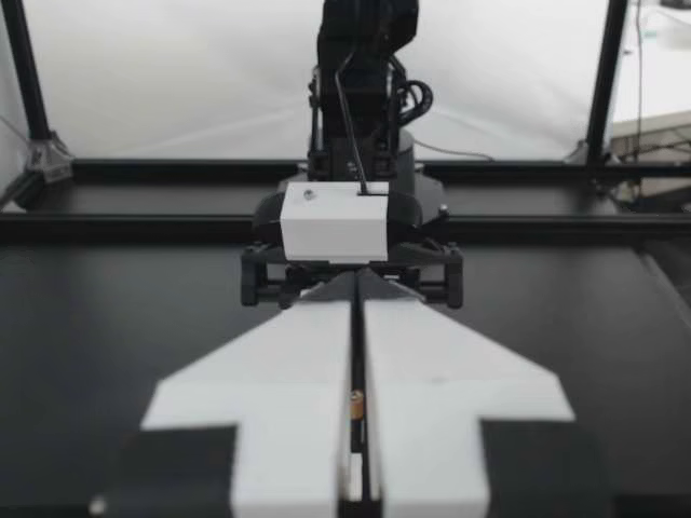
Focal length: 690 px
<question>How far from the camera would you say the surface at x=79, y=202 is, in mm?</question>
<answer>847 millimetres</answer>
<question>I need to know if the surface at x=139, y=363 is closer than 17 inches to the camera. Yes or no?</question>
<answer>No</answer>
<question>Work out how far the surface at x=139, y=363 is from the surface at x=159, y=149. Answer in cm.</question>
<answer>44.8 centimetres</answer>
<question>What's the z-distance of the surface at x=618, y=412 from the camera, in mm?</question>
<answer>528 millimetres</answer>
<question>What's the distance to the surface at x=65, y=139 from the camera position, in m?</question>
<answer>0.932 metres</answer>
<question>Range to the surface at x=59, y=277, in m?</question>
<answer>0.692 metres</answer>
